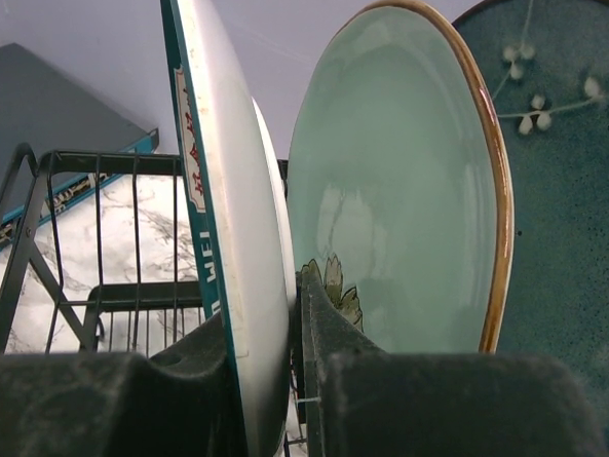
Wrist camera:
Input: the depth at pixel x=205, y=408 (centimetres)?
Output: 5.6 centimetres
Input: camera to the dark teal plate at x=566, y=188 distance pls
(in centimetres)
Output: 16.2 centimetres
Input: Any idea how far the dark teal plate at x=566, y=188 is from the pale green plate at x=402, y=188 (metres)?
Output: 0.070 metres
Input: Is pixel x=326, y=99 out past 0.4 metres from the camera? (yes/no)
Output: No
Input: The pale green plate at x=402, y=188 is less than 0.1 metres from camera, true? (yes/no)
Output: No
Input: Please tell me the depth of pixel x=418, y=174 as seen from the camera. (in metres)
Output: 0.138 metres
